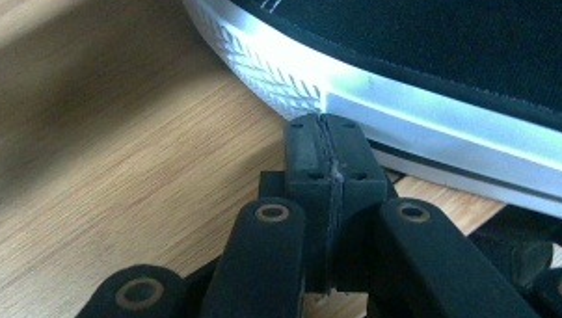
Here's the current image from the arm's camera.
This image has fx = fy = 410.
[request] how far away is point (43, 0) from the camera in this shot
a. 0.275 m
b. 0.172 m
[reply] b
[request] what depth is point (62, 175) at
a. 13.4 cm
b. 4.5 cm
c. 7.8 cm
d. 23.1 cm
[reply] a
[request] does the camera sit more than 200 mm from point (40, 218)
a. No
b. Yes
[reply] a
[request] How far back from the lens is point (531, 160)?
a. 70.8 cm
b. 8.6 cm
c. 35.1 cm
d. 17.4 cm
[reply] b
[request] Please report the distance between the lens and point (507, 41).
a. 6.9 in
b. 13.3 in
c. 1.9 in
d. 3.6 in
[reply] d
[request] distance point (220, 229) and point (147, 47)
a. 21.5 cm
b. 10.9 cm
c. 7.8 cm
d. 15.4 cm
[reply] c
